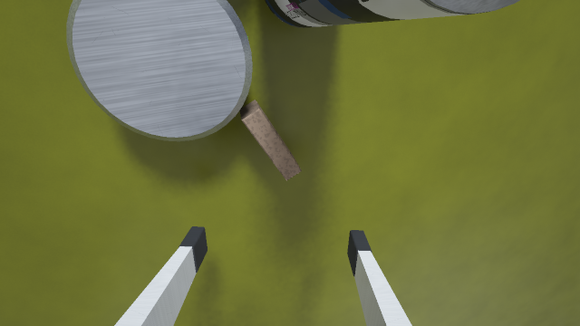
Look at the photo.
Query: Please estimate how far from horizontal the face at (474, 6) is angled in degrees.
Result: 45
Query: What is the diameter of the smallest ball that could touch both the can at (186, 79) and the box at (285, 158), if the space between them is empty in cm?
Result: 0.5
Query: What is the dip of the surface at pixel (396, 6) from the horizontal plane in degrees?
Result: 90
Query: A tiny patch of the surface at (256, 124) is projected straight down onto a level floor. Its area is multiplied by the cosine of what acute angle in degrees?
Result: 0
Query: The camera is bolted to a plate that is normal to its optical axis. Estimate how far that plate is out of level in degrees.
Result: 30
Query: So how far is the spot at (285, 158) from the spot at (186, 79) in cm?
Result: 7.7
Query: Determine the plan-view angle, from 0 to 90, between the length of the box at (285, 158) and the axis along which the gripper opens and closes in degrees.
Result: 59
